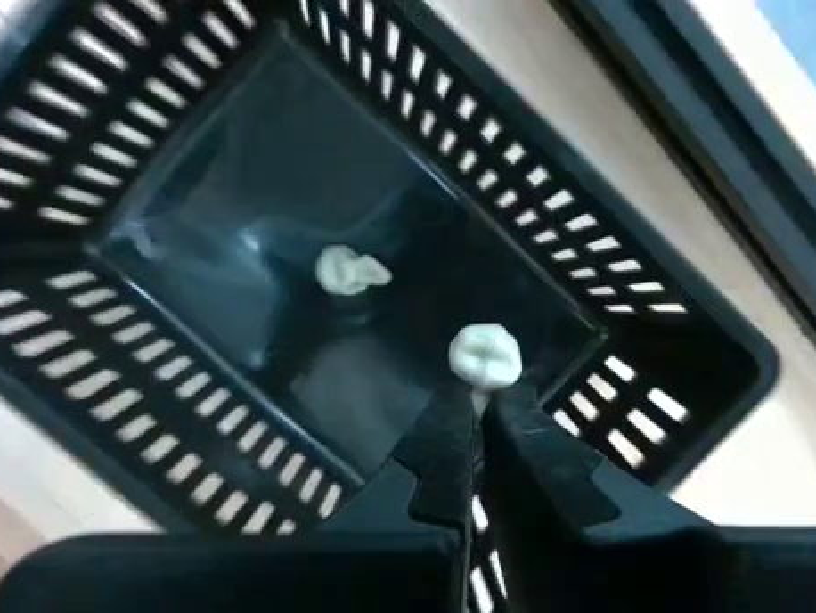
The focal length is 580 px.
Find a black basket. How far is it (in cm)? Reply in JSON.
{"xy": [177, 141], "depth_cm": 15.4}
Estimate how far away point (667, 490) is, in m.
0.12
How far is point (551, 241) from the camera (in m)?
0.15
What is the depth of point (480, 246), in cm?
16.5
